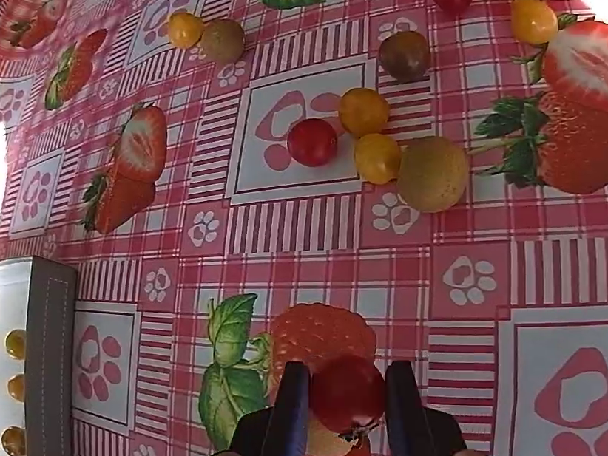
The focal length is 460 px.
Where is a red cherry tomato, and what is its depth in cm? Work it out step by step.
Location: (312, 143)
Opposite edges: (286, 142), (336, 142)
Apparent size = 336 − 286 = 50 px
Real size ≈ 2.2 cm
Depth = focal length × real size / apparent size = 460 × 2.2 / 50 = 20.2 cm
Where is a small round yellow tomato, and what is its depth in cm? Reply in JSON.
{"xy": [534, 22], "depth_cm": 15.7}
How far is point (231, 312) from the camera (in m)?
0.201
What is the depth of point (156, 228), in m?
0.234
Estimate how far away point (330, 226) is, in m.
0.190
